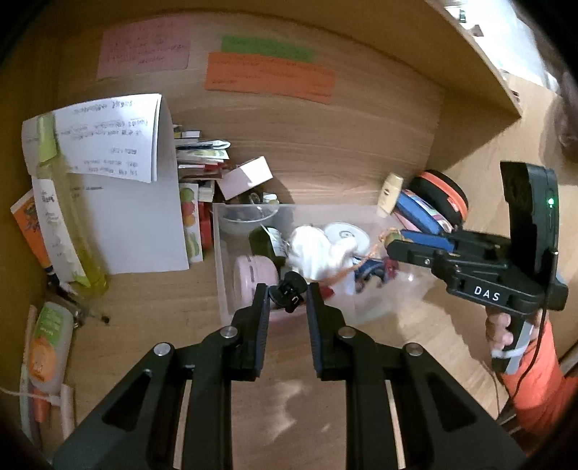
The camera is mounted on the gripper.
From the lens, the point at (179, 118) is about 263 mm away.
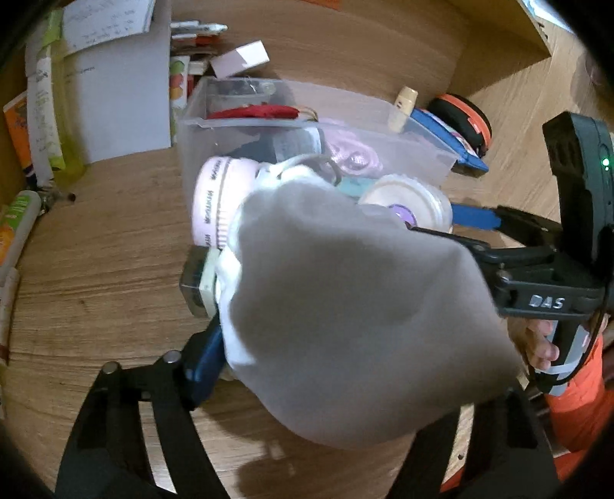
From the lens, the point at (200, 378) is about 63 mm away.
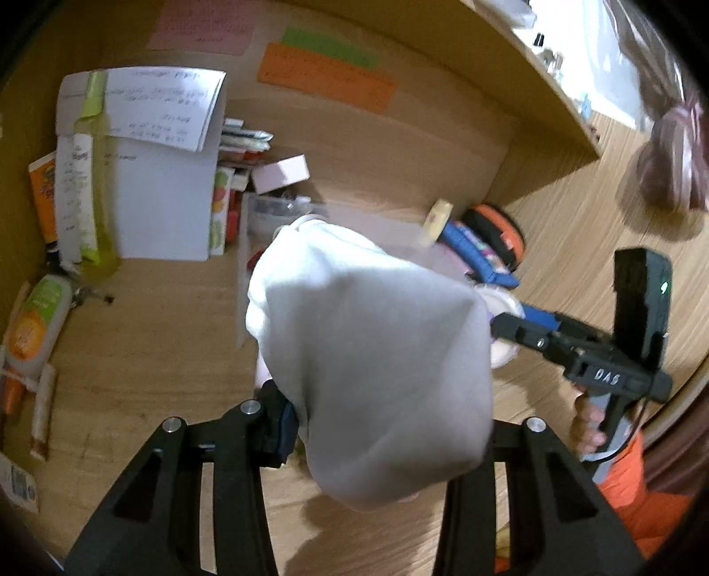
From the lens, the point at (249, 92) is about 282 mm away.
